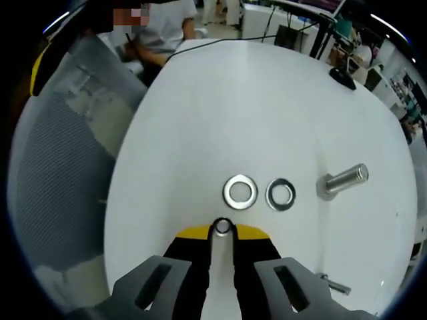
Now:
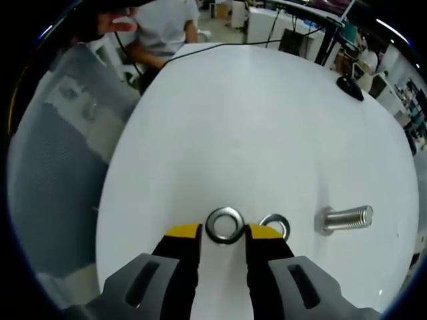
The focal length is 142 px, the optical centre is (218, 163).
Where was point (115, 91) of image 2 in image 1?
[125, 81]
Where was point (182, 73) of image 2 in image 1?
[187, 65]
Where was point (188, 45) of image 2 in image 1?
[188, 41]
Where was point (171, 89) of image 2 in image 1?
[178, 79]
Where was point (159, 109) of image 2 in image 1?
[169, 96]
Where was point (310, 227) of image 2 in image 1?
[313, 192]
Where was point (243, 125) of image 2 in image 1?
[247, 108]
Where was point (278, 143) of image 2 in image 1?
[278, 122]
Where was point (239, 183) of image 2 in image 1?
[247, 154]
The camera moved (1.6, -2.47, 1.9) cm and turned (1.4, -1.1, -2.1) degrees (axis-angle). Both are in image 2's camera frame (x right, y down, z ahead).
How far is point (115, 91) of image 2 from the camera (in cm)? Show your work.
Match in image 1: (125, 81)
Lens distortion: too large to triangulate
Depth by eye ~ 15.7 cm
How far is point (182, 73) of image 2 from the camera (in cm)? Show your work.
Match in image 1: (187, 65)
Lens distortion: too large to triangulate
Depth by eye ~ 21.7 cm
